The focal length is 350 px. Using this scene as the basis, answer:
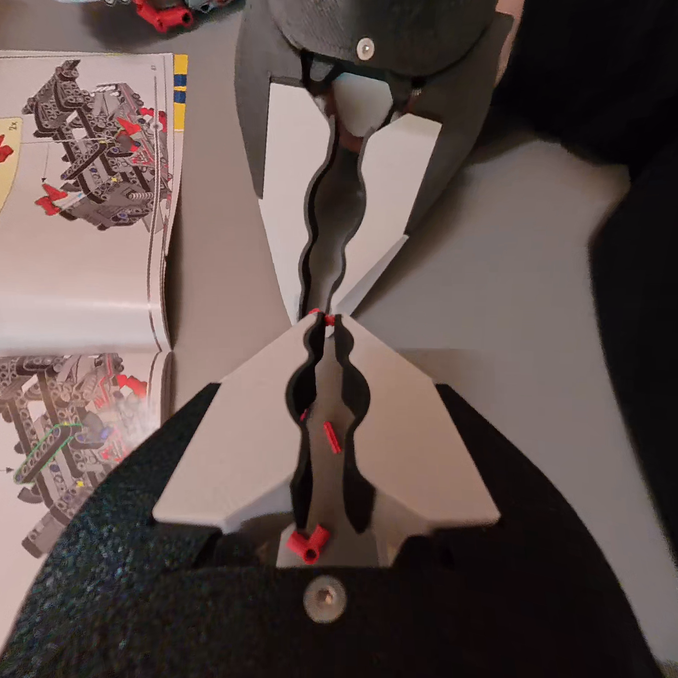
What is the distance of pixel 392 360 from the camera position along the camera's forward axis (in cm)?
10.7

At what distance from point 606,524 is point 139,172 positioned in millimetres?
311

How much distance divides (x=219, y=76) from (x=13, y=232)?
0.151 m

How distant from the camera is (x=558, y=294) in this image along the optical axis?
208 millimetres

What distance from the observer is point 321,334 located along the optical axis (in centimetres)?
12.8

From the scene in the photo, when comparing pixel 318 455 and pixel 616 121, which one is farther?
pixel 616 121

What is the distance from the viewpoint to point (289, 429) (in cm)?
8.1

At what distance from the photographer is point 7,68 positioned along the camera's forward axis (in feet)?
0.710

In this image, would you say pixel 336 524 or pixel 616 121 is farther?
pixel 616 121

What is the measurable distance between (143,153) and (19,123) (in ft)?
0.245

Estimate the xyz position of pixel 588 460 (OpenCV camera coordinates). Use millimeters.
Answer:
(129, 63, 184)

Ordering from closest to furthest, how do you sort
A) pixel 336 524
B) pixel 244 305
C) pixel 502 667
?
pixel 502 667 → pixel 336 524 → pixel 244 305

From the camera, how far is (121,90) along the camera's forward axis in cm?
21.9

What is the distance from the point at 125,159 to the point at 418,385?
8.48 inches

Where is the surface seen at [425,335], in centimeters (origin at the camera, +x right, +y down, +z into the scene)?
(4.7, -0.1, 19.5)

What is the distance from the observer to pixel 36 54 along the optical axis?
221 millimetres

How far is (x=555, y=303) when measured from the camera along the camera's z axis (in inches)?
8.12

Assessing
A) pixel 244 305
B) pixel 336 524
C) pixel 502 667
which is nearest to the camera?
pixel 502 667

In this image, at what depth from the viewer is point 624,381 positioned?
0.188 meters

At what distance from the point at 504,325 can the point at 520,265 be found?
0.039 m

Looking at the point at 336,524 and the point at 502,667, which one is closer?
the point at 502,667

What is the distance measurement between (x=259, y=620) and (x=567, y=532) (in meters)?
0.054

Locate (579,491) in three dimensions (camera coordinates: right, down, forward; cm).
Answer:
(12.2, 7.8, 17.9)
